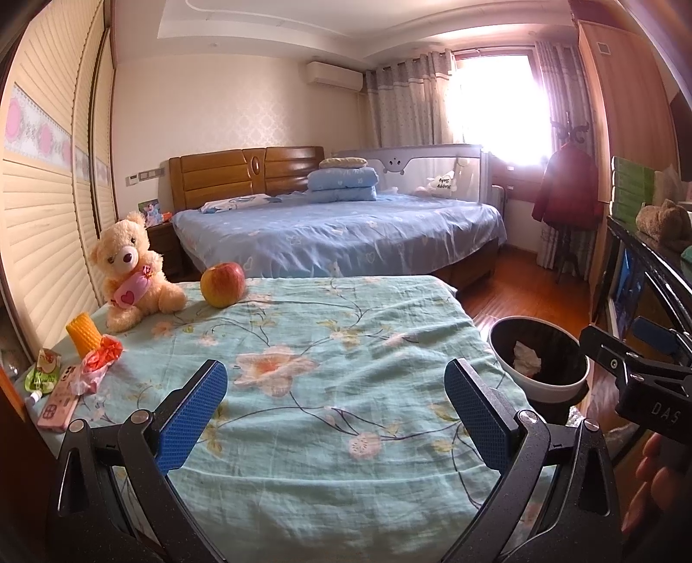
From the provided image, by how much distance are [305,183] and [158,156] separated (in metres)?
1.642

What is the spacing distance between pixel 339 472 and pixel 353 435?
0.043m

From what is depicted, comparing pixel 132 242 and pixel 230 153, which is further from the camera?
pixel 230 153

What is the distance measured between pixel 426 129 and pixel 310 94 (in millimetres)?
1441

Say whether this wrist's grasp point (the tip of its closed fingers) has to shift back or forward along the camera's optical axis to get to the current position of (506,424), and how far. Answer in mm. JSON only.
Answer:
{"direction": "back", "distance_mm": 70}

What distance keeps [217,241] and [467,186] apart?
1.831m

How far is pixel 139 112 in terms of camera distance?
1.613 m

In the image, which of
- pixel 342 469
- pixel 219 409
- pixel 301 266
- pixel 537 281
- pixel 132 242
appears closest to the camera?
pixel 342 469

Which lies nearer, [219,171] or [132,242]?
[132,242]

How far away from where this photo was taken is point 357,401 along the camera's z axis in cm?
26.5

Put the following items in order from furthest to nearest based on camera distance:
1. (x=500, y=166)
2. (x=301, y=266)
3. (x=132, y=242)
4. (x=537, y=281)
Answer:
(x=500, y=166), (x=537, y=281), (x=301, y=266), (x=132, y=242)

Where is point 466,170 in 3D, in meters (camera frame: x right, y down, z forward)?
(1.034, -0.883, 1.757)

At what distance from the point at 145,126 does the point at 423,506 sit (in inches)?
114.81

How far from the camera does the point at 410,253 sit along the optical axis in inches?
37.29

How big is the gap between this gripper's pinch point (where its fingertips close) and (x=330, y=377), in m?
0.188

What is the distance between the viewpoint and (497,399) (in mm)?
73

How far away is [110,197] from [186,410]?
8.477 ft

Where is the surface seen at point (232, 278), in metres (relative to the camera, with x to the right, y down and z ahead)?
(-0.186, -0.012, 0.471)

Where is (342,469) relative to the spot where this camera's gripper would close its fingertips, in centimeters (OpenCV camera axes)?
(0.8, 12.2, 5.8)

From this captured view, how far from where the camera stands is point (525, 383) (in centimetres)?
26.8

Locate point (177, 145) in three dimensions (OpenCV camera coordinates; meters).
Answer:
(-1.479, -1.326, 1.979)

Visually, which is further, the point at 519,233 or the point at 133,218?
the point at 519,233

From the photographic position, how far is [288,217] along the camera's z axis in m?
1.278

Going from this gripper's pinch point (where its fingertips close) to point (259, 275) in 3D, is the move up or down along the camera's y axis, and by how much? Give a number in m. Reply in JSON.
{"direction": "up", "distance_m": 0.058}

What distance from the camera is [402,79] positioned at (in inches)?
98.31

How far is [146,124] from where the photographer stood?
1.706 m

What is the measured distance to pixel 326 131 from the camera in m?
2.935
